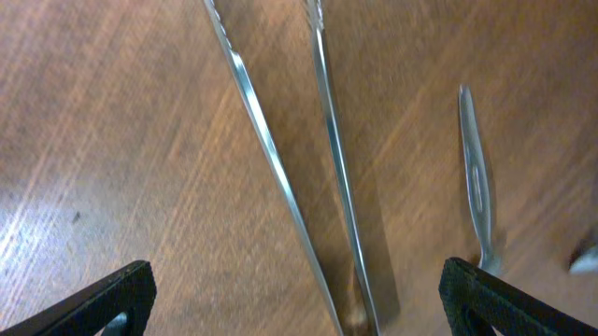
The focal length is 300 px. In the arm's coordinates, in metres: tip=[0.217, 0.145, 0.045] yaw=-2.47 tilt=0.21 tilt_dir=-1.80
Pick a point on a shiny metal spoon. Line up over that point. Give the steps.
Shiny metal spoon: pixel (478, 186)
Spot straight below the gripper: (278, 199)
Offset right in the picture ≈ 0.107 m
Offset up in the picture ≈ 0.002 m
Picture right, in the arm's axes = (cos(yaw), sin(yaw)) = (cos(-2.47), sin(-2.47)) = (-0.783, -0.622)
Picture up, in the arm's axes = (-sin(yaw), cos(yaw)) = (0.622, -0.783)
Move = offset right * picture right + offset up * picture up = 0.107 * (-0.783, -0.622) + 0.002 * (0.622, -0.783) = (-0.083, -0.068) m
Target = tip + move = (0.217, 0.145) + (-0.083, -0.068) = (0.134, 0.077) m
Length of the move = sqrt((-0.083)^2 + (-0.068)^2) = 0.107 m
Lined up already (within 0.02 m)? 0.107 >= 0.02, so no
